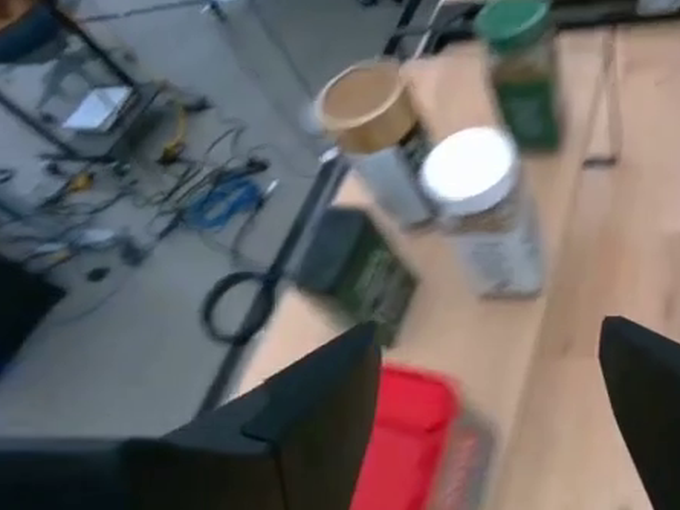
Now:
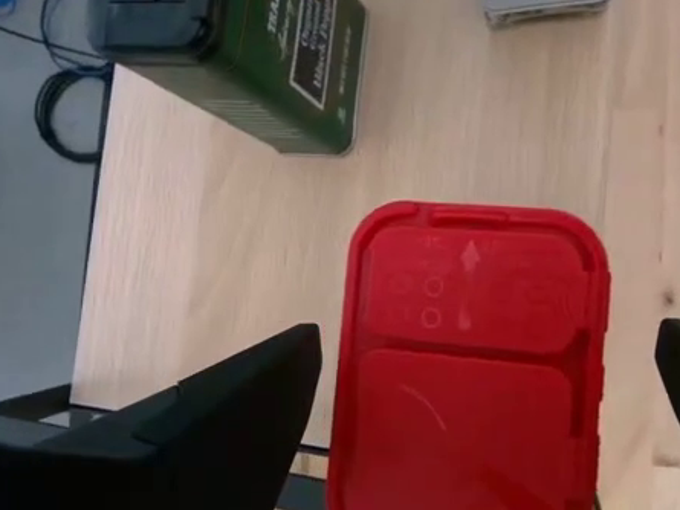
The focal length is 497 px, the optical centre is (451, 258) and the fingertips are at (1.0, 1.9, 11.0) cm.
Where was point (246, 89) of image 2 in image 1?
[344, 310]
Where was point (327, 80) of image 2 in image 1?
[386, 312]
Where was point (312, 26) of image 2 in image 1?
[380, 290]
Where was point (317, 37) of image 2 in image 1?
[382, 294]
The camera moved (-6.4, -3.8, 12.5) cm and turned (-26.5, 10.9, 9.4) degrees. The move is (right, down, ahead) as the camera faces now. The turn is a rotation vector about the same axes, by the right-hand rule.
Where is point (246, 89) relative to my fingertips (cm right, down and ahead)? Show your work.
Same point in image 1: (344, 310)
Lens distortion: small
Corrected for the turn = (344, 310) rotated by (26.5, -10.9, -9.4) degrees = (220, 96)
Parallax in x = 220 − 246 = -26 px
Pixels from centre = 220 − 451 = -231 px
Depth = (focal length × move right − pixels from centre × move ahead) / parallax = (497 × (-6.4) − (-231) × 12.5) / (-26) = (-3180.8 − (-2887.5)) / (-26) = -293.3 / (-26) = 11.3 cm
Right of the camera = (x − centre x) × depth / focal length = (246 − 451) × 11.3 / 497 = -4.7 cm
Down from the camera = (y − centre y) × depth / focal length = (89 − 258) × 11.3 / 497 = -3.8 cm
Offset = (right, down, depth) − fingertips = (-4.7, -3.8, 11.3) − (1.0, 1.9, 11.0) = (-5.7, -5.7, 0.3) cm
If I closed now, would that point be between the fingertips? no
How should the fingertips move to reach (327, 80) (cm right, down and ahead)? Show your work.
Same point in image 1: (386, 312)
Lens distortion: small
Corrected for the turn = (386, 312) rotated by (26.5, -10.9, -9.4) degrees = (269, 92)
Parallax in x = 269 − 327 = -58 px
Pixels from centre = 269 − 451 = -182 px
Depth = (focal length × move right − pixels from centre × move ahead) / parallax = (497 × (-6.4) − (-182) × 12.5) / (-58) = (-3180.8 − (-2275)) / (-58) = -905.8 / (-58) = 15.6 cm
Right of the camera = (x − centre x) × depth / focal length = (327 − 451) × 15.6 / 497 = -3.9 cm
Down from the camera = (y − centre y) × depth / focal length = (80 − 258) × 15.6 / 497 = -5.6 cm
Offset = (right, down, depth) − fingertips = (-3.9, -5.6, 15.6) − (1.0, 1.9, 11.0) = (-4.9, -7.5, 4.6) cm
If I closed now, would that point be between the fingertips? no
